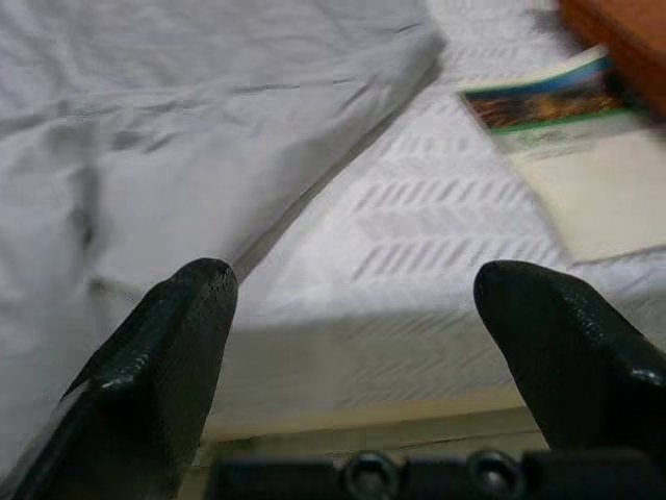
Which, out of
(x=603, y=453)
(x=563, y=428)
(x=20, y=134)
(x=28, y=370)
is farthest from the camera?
(x=20, y=134)

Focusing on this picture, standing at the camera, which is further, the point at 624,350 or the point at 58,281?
the point at 58,281

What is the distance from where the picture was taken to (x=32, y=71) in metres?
0.51

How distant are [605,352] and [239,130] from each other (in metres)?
0.36

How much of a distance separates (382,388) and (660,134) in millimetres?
409

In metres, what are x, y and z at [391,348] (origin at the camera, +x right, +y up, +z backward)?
(0.054, -0.091, -0.382)

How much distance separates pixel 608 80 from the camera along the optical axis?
1.690ft

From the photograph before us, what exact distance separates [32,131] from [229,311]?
340 mm

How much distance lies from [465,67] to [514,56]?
7.6 cm

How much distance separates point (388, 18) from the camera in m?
0.60

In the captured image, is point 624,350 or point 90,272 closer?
point 624,350

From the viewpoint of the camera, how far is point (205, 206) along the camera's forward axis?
1.085 ft

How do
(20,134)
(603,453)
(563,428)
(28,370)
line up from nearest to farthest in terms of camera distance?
(603,453) < (563,428) < (28,370) < (20,134)

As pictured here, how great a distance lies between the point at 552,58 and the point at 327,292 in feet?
1.54

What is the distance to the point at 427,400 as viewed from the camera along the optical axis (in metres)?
0.47

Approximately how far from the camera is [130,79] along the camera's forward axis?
1.647ft

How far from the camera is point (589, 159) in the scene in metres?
0.44

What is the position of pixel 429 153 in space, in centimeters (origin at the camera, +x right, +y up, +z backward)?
(10.3, 9.9, -44.3)

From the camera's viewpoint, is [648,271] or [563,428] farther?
[648,271]

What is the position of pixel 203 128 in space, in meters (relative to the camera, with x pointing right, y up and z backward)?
(-0.118, 0.109, -0.386)

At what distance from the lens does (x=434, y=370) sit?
41.8cm

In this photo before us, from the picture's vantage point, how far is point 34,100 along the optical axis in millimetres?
469

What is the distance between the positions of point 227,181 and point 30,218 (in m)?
0.14
